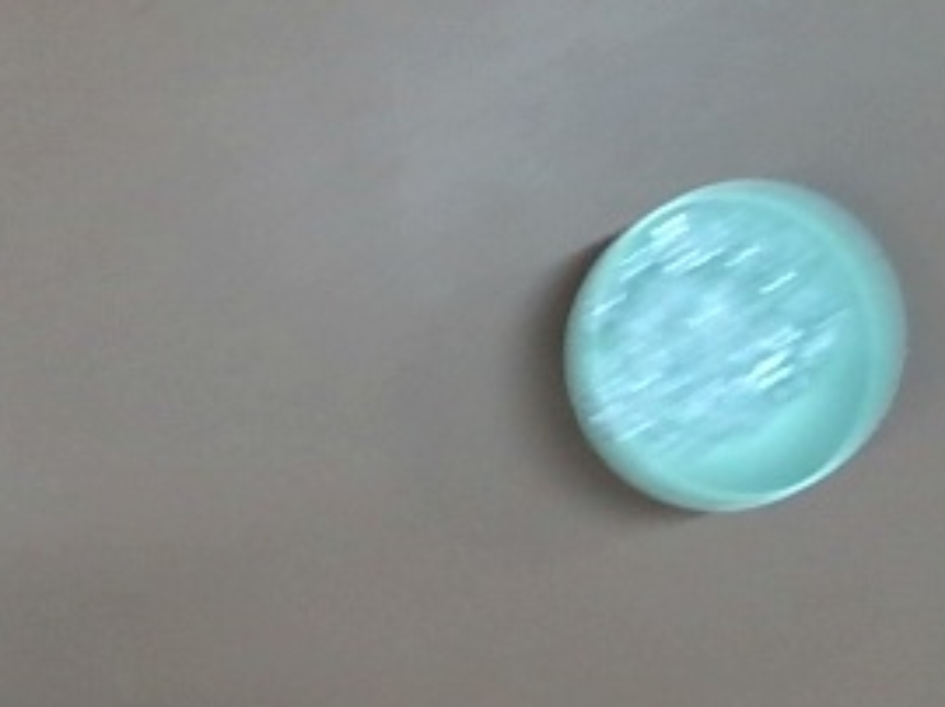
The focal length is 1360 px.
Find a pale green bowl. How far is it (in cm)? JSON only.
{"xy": [796, 439], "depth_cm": 59.2}
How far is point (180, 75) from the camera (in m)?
0.61
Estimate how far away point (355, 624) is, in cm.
62.3
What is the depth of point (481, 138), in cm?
61.1
